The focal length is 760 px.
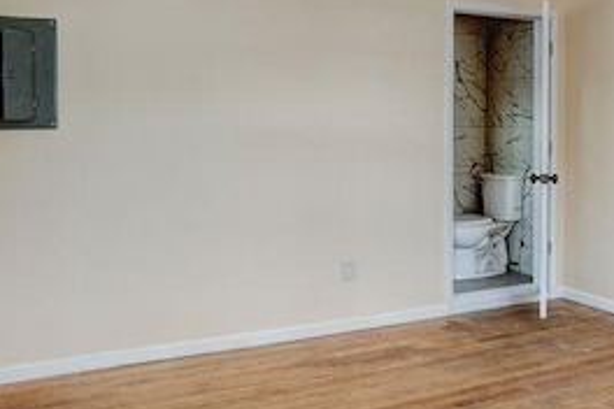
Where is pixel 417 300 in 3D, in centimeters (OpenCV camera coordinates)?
(73, 62, 490)

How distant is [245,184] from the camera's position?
434 cm

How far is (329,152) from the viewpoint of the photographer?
4548mm

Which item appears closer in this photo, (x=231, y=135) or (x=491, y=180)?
(x=231, y=135)

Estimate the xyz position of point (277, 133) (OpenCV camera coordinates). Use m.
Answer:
(-0.15, -0.41, 4.40)

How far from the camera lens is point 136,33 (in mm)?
4031

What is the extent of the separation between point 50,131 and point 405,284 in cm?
227

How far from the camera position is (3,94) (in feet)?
12.4

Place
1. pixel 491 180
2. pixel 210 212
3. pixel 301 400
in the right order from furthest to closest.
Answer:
1. pixel 491 180
2. pixel 210 212
3. pixel 301 400

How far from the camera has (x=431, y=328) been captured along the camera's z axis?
4713 mm

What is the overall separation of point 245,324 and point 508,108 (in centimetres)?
293

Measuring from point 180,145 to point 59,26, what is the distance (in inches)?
32.2

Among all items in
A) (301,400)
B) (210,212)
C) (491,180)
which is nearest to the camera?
(301,400)

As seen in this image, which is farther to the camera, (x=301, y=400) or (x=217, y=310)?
(x=217, y=310)

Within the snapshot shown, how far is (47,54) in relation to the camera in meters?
3.87

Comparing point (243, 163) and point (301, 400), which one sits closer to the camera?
point (301, 400)

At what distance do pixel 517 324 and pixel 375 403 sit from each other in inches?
63.5

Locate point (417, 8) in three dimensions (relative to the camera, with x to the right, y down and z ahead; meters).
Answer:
(0.71, -1.24, 4.72)

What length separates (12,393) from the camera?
380cm

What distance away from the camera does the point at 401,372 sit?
12.9 ft

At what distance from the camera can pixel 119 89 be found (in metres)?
4.02

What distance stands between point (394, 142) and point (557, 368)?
5.52 ft

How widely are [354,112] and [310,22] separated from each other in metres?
0.60
